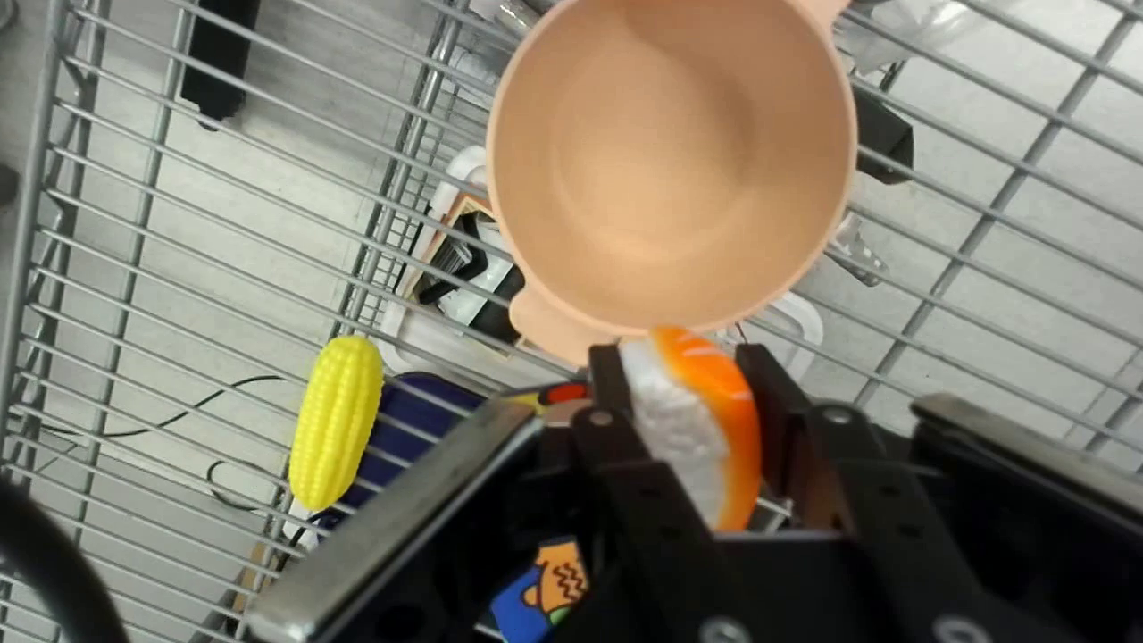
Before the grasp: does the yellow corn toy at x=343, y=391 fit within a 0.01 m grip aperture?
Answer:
No.
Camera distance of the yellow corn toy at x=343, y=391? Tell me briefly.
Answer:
0.276 m.
